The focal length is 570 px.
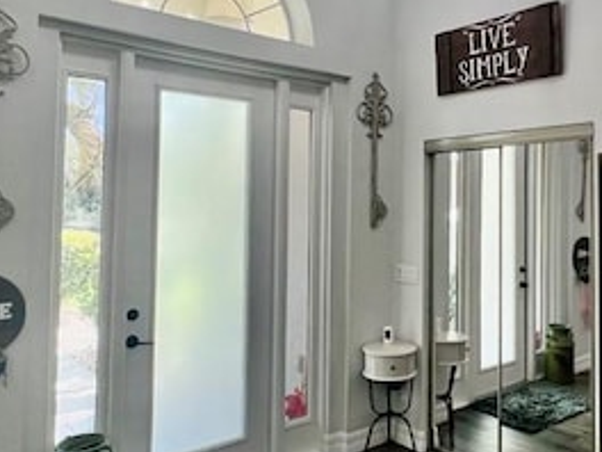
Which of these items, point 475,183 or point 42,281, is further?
point 475,183

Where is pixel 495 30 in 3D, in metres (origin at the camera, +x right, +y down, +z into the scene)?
(1.17, -1.17, 3.16)

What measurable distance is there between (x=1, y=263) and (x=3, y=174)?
0.39m

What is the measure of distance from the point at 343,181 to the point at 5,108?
1.88 m

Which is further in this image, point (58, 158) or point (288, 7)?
point (288, 7)

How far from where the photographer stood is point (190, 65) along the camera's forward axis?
10.6ft

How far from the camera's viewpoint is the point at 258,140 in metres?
3.46

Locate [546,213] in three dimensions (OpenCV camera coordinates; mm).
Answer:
(1508, -85, 3284)

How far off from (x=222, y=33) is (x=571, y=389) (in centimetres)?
317

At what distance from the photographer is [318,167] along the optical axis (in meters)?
3.68

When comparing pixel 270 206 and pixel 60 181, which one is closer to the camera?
pixel 60 181

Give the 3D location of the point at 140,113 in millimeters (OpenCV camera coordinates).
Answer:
(-810, -613, 3113)

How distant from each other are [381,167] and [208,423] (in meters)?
1.87

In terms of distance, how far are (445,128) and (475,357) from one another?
1.55 metres

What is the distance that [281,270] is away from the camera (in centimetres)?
357

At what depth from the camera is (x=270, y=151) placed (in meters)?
3.50

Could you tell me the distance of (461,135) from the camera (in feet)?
11.4

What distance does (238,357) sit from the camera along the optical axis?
11.5 feet

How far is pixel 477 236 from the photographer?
3.63 metres

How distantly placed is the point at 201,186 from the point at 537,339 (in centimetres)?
230

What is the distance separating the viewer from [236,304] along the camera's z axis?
11.4 ft
